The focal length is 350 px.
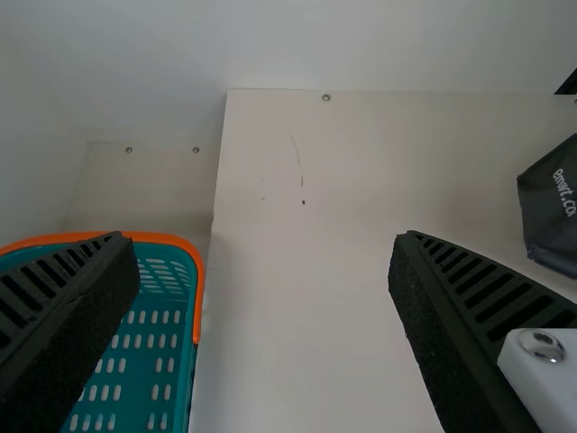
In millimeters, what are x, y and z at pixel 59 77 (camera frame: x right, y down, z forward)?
(-381, -223, 581)

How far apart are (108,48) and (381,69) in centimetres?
42.7

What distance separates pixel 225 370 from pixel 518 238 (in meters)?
0.426

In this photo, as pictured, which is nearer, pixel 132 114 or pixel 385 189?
pixel 385 189

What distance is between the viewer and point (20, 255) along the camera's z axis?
413mm

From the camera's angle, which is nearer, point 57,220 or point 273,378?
point 273,378

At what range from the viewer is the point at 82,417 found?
0.459 m

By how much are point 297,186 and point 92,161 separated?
0.455 m

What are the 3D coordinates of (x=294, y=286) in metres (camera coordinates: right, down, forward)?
(0.007, 0.097, 0.451)

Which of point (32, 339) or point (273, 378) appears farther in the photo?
point (273, 378)

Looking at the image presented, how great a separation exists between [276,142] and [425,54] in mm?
268

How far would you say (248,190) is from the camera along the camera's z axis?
514mm

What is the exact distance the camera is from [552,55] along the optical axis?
545mm

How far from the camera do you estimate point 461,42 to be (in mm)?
524

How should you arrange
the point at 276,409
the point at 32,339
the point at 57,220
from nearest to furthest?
the point at 32,339 → the point at 276,409 → the point at 57,220

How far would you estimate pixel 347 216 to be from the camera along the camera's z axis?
19.56 inches

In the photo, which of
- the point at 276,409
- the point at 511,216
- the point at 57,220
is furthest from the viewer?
the point at 57,220

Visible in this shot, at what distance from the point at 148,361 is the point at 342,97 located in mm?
508

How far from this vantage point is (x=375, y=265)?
465 millimetres

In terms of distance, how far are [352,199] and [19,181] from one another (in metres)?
0.522

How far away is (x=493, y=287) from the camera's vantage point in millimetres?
84

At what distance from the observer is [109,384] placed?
0.477 meters

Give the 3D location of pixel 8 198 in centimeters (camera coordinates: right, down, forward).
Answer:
(-42.7, -1.8, 53.1)
